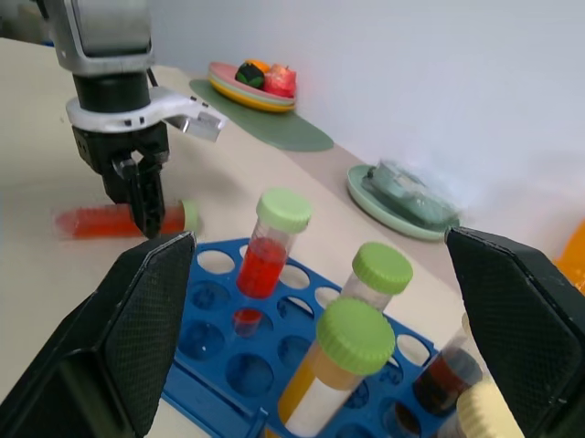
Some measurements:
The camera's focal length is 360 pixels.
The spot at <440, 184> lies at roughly 622 millimeters from the camera.
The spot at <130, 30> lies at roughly 231 millimeters from the camera.
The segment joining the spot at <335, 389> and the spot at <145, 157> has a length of 215 millimeters.
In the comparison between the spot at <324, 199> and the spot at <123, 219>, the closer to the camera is the spot at <123, 219>.
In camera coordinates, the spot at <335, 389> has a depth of 158 millimeters.
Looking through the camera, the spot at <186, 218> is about 339 millimeters away.
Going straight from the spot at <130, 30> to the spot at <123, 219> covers 151 millimeters.
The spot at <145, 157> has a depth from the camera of 278 millimeters.
